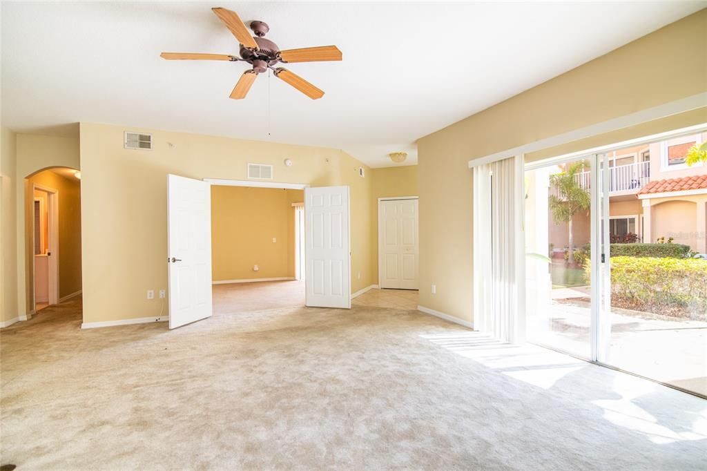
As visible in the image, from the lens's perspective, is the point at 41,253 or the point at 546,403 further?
the point at 41,253

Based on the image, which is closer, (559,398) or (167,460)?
(167,460)

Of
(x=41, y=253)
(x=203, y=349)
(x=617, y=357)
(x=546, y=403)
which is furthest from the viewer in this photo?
(x=41, y=253)

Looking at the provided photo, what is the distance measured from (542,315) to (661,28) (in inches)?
113

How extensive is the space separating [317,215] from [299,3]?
3811mm

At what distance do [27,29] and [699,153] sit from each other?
5.36 metres

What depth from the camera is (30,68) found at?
118 inches

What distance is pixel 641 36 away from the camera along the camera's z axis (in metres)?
2.59

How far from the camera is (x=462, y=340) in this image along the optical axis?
3.90 metres

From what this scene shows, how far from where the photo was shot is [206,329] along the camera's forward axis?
447 centimetres

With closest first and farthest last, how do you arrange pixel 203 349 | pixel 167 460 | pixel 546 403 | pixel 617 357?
1. pixel 167 460
2. pixel 546 403
3. pixel 617 357
4. pixel 203 349

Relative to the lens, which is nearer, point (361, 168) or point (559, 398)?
point (559, 398)

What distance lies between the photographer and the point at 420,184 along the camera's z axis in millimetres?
5496

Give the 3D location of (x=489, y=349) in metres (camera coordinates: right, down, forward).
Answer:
(1.54, 1.28, 3.62)

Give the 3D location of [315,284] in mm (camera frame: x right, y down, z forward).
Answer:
(-695, 895, 5793)

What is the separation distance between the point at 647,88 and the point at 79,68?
5.01 m

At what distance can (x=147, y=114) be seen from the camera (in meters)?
4.25

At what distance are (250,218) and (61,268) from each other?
414 centimetres

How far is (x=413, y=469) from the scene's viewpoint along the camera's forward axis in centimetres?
179

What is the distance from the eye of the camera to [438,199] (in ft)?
16.6

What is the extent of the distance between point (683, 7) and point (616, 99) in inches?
26.5

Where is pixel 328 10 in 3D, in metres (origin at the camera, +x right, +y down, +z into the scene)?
(-0.17, -1.59, 2.25)

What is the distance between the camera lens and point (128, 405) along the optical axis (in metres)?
2.50
